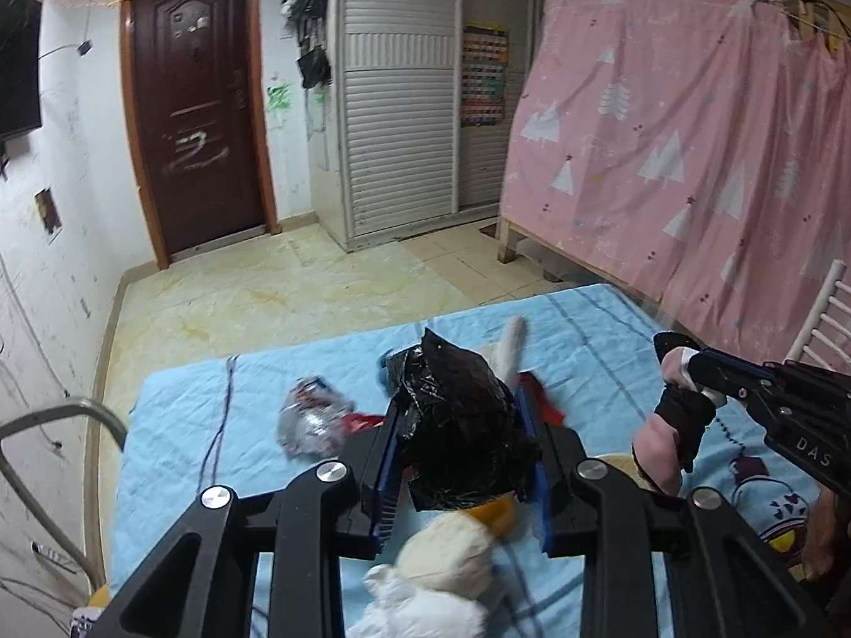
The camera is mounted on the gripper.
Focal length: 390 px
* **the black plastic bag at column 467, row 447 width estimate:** 3.2cm
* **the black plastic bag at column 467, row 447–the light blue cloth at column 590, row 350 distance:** 32.4cm
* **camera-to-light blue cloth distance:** 38.9cm
